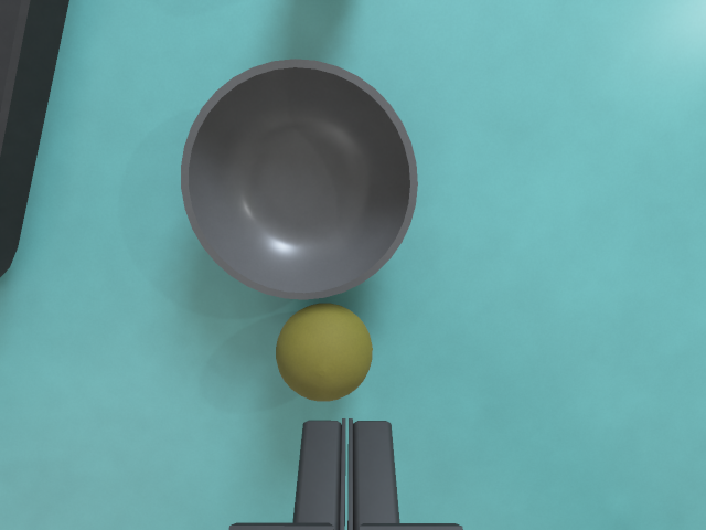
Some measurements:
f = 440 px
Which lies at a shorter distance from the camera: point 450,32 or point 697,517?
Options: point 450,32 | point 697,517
point 450,32
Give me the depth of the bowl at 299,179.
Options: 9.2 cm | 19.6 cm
19.6 cm
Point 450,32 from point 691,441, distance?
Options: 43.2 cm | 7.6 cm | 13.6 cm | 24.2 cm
24.2 cm
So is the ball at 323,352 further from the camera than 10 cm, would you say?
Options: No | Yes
Yes
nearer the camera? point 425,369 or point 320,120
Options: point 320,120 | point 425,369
point 320,120
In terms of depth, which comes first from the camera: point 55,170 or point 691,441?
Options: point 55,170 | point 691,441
point 55,170
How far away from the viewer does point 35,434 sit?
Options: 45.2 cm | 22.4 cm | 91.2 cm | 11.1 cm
22.4 cm
